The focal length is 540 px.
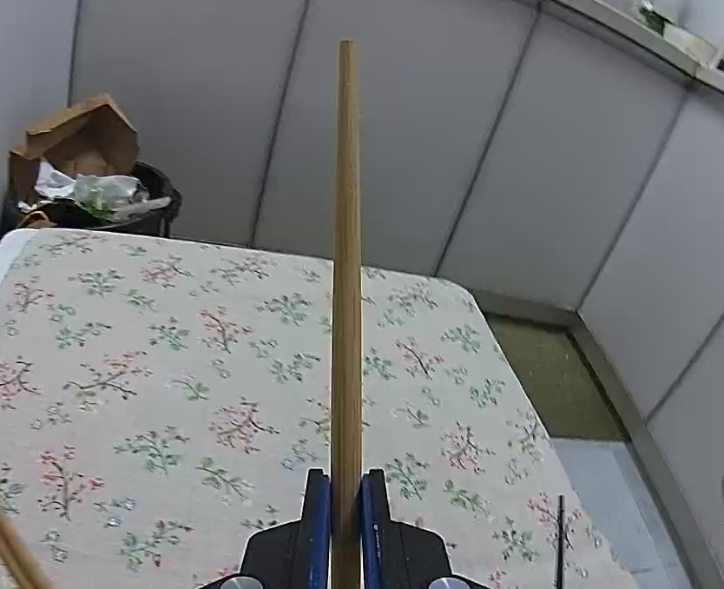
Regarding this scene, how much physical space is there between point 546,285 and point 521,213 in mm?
217

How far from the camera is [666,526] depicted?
2.851ft

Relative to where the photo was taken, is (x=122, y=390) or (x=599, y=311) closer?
(x=122, y=390)

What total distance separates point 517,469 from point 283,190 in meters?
0.723

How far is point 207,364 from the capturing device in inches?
18.20

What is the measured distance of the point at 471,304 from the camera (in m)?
0.671

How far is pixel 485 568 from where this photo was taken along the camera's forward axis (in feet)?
1.214

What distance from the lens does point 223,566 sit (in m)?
0.315

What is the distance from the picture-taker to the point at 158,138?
0.917 m

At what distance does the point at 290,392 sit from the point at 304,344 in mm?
67

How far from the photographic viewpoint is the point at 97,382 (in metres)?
0.404

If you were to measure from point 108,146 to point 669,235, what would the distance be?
107.9 cm

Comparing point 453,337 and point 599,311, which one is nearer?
point 453,337

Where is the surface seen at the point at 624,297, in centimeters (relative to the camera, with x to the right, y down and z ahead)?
(59.6, -0.6, 111.9)

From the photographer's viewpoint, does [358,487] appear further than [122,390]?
No

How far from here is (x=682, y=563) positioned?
793 millimetres

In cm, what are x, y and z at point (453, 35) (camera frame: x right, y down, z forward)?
(16.4, -46.9, 87.8)

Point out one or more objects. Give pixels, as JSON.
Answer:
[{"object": "bamboo chopstick", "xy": [347, 310]}]
